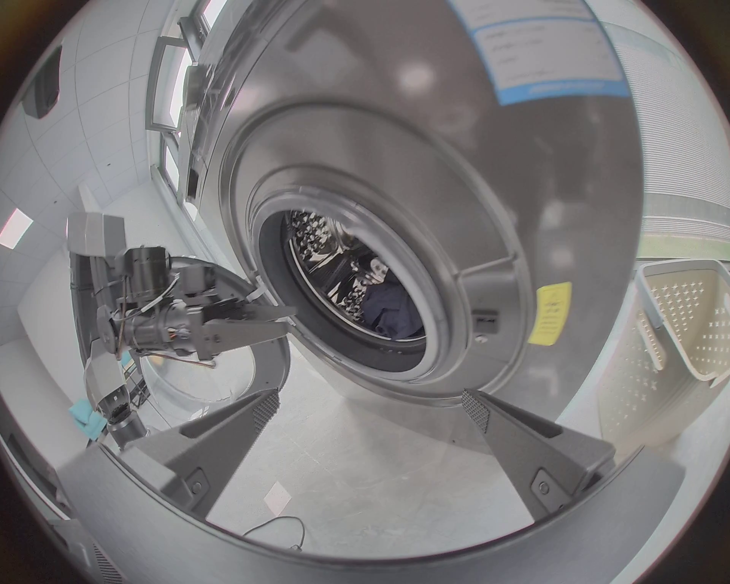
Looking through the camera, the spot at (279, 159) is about 0.144 m away.
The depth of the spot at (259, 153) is 0.147 m.
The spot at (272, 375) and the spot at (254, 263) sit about 0.268 m from each other.
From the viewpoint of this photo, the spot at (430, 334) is 0.179 m away.
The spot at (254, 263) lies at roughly 0.331 m from the camera.
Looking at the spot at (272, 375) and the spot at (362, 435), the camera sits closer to the spot at (272, 375).
